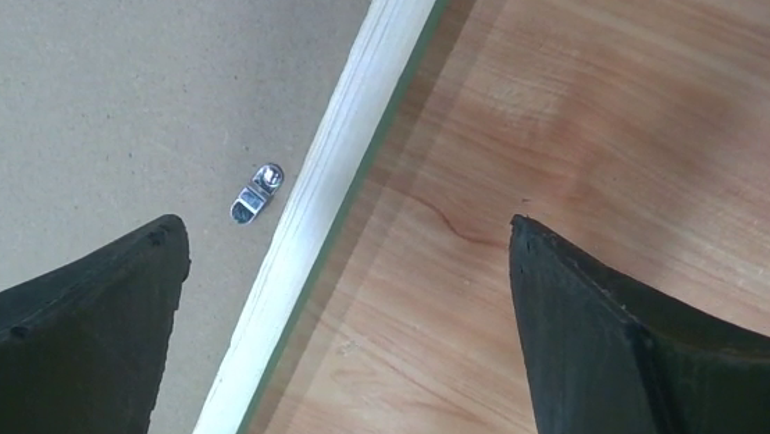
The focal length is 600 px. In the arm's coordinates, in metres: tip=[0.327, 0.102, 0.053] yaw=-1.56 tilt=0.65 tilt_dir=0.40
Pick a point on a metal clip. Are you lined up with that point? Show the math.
Metal clip: pixel (259, 194)
Where the gripper would land if lowered vertically: (383, 181)
Gap right in the image ≈ -0.039 m
Gap up in the image ≈ -0.006 m
Image right, in the arm's axes = (cos(yaw), sin(yaw)) = (cos(-1.56), sin(-1.56)) = (0.011, -1.000)
Image up, in the arm's axes = (-sin(yaw), cos(yaw)) = (1.000, 0.011)
Move = gap right · image right + gap up · image up = -0.039 · (0.011, -1.000) + (-0.006) · (1.000, 0.011) = (-0.006, 0.039) m
Goal = tip + move = (0.327, 0.102) + (-0.006, 0.039) = (0.321, 0.141) m
Distance to move = √((-0.006)² + 0.039²) = 0.039 m
Lined up (within 0.02 m)? 0.039 ≥ 0.02, so no
